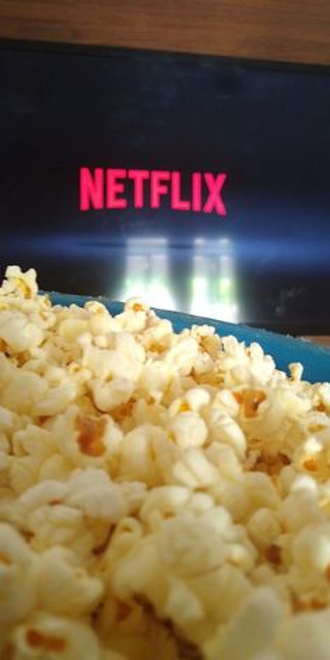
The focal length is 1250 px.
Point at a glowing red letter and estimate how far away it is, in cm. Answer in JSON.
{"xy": [214, 193], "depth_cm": 218.2}
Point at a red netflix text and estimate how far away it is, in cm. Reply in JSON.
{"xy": [150, 189], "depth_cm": 216.1}
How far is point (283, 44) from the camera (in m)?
2.157
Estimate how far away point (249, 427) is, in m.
1.043
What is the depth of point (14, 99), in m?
2.096
